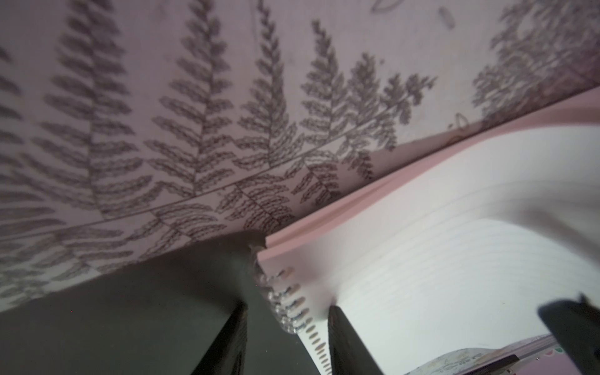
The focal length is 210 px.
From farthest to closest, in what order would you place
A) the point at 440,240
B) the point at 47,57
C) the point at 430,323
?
the point at 430,323
the point at 440,240
the point at 47,57

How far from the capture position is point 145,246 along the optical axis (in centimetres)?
6.2

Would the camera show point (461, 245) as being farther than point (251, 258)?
Yes

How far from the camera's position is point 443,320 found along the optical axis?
14.2 centimetres

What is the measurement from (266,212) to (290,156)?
0.062 ft

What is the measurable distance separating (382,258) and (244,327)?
0.202 ft

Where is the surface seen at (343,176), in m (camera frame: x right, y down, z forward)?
(0.017, -0.005, 0.069)

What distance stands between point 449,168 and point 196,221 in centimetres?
8.6

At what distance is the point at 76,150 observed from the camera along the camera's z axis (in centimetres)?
4.7

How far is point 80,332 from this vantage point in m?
0.071

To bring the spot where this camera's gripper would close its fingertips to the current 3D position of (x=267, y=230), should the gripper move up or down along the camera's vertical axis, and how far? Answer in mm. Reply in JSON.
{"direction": "up", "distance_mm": 39}

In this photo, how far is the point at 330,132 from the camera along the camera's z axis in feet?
0.196

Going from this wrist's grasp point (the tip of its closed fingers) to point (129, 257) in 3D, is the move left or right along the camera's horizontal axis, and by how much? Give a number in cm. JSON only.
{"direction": "left", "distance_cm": 4.9}

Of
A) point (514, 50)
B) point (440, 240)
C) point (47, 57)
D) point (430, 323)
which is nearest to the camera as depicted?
point (47, 57)

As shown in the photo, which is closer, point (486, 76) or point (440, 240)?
point (486, 76)

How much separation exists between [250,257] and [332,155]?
0.145ft

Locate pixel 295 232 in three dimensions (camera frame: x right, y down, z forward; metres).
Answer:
(0.001, 0.012, 0.071)

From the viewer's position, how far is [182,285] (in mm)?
74

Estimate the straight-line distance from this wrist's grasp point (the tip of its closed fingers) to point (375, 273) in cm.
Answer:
4.1

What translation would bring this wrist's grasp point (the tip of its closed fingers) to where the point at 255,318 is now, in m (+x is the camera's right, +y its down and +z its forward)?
(-0.017, 0.003, 0.001)

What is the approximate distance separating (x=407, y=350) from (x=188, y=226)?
0.598ft

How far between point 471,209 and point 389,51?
0.073 metres

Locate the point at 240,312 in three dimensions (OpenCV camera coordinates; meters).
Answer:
(-0.021, 0.044, 0.084)

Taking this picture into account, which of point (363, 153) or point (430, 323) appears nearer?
point (363, 153)

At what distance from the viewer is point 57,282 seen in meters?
0.061

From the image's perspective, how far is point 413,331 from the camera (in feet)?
0.453

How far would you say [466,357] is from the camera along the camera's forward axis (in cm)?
26.7
